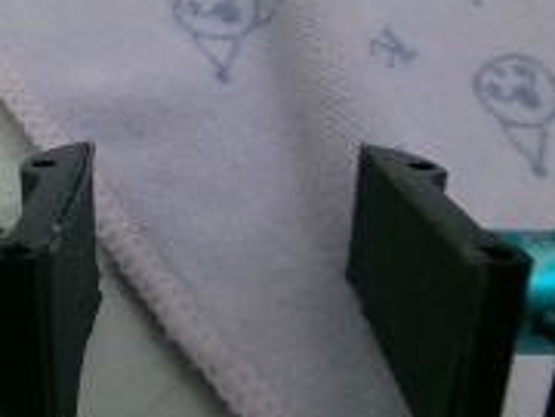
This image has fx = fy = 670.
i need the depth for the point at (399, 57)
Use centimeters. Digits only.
14.8
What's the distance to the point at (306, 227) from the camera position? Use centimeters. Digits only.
10.4
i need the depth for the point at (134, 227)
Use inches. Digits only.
3.7
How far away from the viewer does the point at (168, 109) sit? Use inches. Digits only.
4.3
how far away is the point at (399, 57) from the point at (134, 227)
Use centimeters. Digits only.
7.9
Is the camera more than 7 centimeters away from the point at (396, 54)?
Yes.
